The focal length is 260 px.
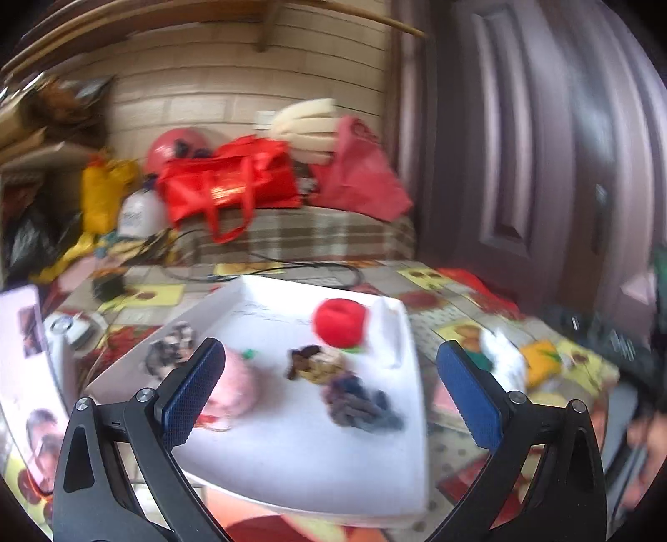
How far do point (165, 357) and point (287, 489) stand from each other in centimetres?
14.3

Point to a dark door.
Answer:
(542, 167)

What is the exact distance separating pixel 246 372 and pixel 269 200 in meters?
0.577

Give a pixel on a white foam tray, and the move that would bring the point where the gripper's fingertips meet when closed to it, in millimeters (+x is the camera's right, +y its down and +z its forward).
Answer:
(292,449), offset (-28, 99, 29)

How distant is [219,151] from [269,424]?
2.464 ft

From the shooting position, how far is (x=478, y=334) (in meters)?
0.349

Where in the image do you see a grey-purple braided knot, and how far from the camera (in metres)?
(359, 406), 0.179 metres

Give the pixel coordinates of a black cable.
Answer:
[299,264]

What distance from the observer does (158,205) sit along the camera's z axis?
2.133ft

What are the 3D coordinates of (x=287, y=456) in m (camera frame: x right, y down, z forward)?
(-0.031, 0.135, 0.153)

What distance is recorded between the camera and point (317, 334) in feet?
0.967

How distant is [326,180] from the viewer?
76.9cm

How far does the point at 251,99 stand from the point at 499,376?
1136 millimetres

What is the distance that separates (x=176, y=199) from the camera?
0.580 m

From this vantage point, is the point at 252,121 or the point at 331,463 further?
the point at 252,121

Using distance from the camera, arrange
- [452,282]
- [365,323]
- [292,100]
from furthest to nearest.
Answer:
[292,100] → [452,282] → [365,323]

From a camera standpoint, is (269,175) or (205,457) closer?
(205,457)

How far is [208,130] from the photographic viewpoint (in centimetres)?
71.8

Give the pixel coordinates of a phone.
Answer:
(25,358)

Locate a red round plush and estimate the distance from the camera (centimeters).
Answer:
(340,322), 28.4 centimeters

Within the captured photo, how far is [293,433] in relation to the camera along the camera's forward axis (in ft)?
0.574

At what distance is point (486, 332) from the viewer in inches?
10.02

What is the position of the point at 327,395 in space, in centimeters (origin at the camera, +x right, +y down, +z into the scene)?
(-0.2, 10.0, 19.4)
